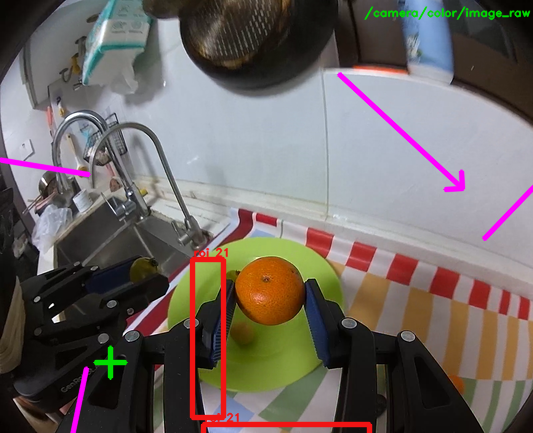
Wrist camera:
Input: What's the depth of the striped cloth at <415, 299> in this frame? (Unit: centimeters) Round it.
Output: About 21 cm.
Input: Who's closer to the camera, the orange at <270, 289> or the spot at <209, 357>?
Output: The spot at <209, 357>.
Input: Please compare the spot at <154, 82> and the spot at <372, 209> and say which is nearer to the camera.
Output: The spot at <372, 209>.
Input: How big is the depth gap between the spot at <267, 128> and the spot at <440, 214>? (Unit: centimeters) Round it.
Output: About 7 cm.
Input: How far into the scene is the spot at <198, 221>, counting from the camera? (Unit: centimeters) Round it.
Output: About 42 cm.
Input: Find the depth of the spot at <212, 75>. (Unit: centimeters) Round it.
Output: About 21 cm.
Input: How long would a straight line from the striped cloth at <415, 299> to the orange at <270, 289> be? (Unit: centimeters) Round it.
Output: About 22 cm.
